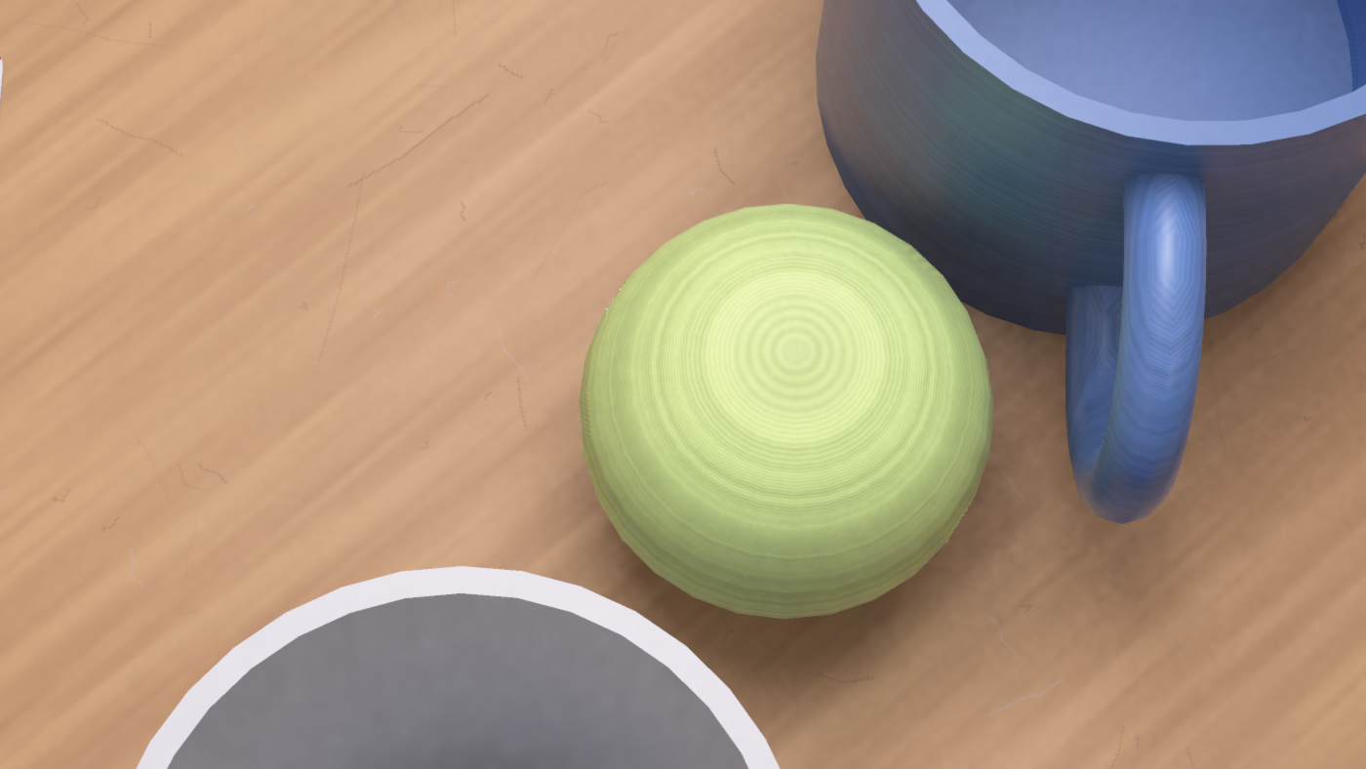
> Give the depth of point column 460, row 712 relative to the camera.
12.2 in
> What's the camera depth reading for the mug @ column 1081, row 168?
12.0 in
> distance from camera to the ball @ column 785, row 411?
11.9 in
> Report the depth value at point column 375, row 213.
14.4 in
> Please report the distance between the lens and point column 392, row 191.
14.5 in
> Measured from the camera, is point column 1096, row 67 farther than point column 1150, row 407? (yes/no)
Yes
> How far into the scene is point column 381, row 760, counting from the camera?
12.5 in
> How far is point column 632, row 508 from me, looking through this camera?
12.5 in
